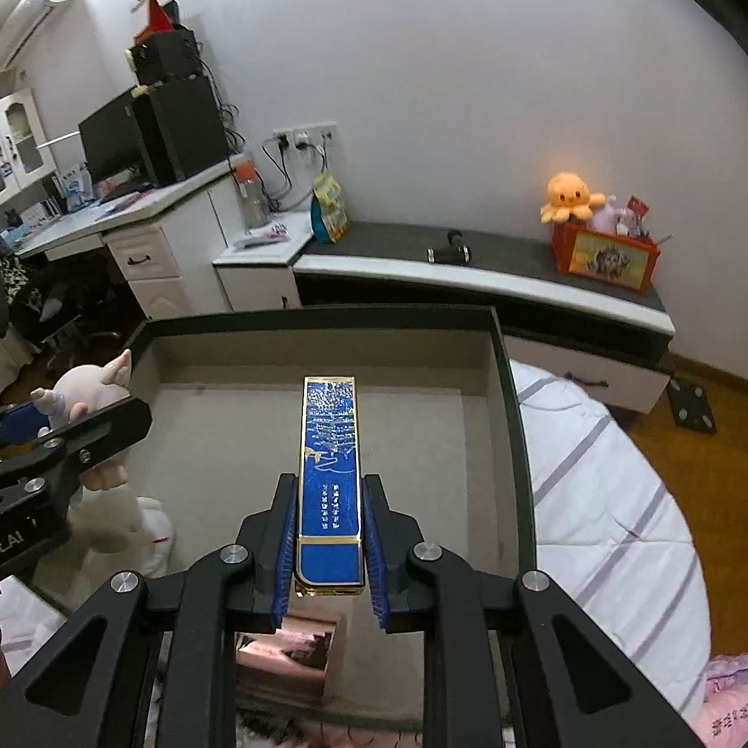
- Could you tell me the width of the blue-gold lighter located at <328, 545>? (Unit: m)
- 0.02 m
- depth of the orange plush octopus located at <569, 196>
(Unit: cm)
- 71 cm
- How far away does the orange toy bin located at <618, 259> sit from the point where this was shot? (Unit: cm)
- 73 cm
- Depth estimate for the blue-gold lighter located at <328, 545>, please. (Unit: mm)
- 93 mm
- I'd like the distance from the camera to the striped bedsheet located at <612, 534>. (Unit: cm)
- 15 cm
